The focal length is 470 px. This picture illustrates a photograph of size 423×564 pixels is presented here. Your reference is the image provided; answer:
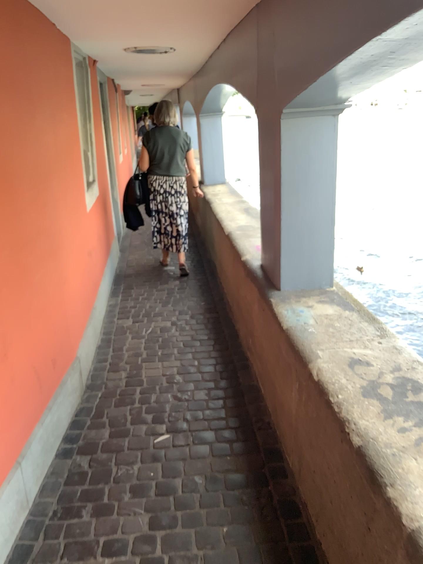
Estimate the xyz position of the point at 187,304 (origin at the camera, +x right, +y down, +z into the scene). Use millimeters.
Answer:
(-190, 230, 3854)

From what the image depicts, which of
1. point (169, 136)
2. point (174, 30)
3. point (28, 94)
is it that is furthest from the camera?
point (169, 136)

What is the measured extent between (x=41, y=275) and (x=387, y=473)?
1.60 m

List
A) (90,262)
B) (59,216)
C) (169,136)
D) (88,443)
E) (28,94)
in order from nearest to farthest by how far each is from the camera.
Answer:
(28,94) → (88,443) → (59,216) → (90,262) → (169,136)

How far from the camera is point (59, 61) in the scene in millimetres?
2588

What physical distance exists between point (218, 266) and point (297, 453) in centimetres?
251

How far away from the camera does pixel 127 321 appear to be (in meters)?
3.53

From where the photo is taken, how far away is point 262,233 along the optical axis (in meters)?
2.35

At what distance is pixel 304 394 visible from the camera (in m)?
1.73

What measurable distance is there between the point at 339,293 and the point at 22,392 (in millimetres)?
1491

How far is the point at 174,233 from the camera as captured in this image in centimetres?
460

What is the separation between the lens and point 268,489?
76.1 inches

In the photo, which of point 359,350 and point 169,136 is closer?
point 359,350

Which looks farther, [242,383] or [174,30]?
[174,30]

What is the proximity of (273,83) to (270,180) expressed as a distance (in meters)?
0.42

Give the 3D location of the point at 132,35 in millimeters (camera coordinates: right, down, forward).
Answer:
(-499, -1532, 3014)

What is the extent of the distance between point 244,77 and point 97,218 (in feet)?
5.54

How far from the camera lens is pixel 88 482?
1997mm

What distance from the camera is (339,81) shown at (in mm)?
1650

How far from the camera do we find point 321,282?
239 cm

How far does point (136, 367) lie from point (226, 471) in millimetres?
1030

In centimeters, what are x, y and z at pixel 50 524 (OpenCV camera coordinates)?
(-61, 94, 180)

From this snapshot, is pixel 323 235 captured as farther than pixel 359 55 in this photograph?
Yes
